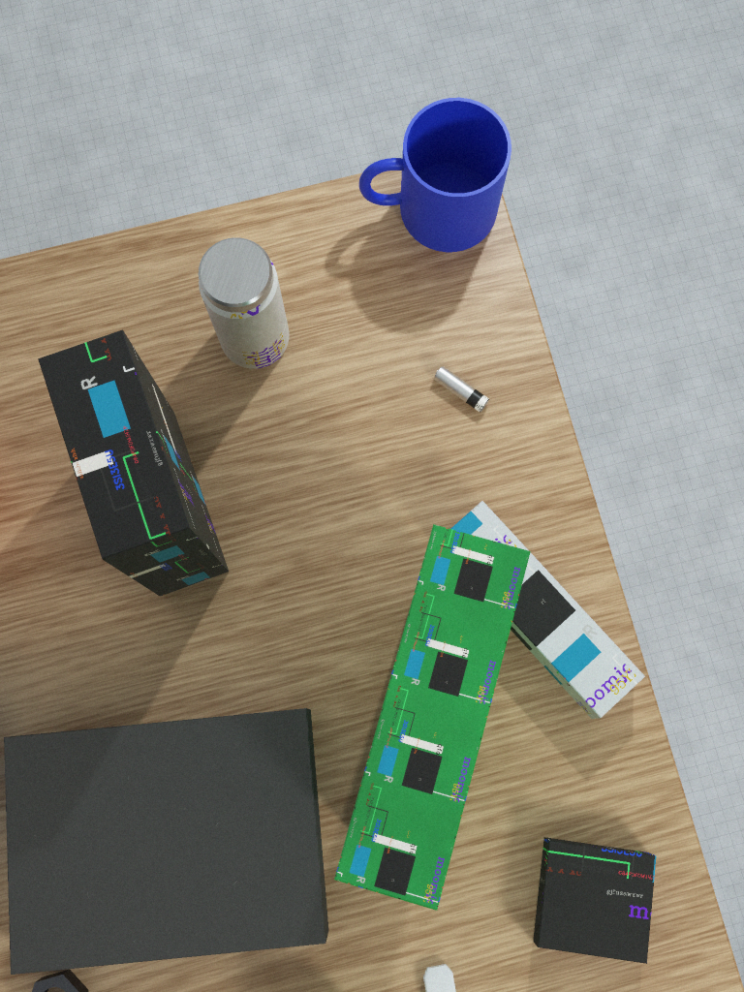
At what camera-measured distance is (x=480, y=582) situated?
0.627 meters

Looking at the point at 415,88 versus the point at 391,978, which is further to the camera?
the point at 415,88

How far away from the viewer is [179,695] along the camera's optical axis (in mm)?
944

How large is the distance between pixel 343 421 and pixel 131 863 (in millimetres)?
396

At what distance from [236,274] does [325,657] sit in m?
0.319

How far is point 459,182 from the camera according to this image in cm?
103.2

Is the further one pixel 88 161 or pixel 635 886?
pixel 88 161

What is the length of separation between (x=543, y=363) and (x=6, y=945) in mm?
651

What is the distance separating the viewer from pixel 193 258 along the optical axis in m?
1.022

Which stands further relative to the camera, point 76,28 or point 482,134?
point 76,28

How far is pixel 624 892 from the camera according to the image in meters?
0.885

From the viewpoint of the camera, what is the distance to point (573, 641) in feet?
2.991

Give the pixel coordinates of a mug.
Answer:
(448,163)

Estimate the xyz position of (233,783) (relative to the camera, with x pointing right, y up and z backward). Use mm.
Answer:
(-105, -219, -872)

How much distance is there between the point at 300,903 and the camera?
85.4cm

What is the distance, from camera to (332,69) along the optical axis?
206.2 centimetres

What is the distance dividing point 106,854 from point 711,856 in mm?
1212

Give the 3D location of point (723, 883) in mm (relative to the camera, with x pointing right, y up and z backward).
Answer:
(544, -601, -1776)
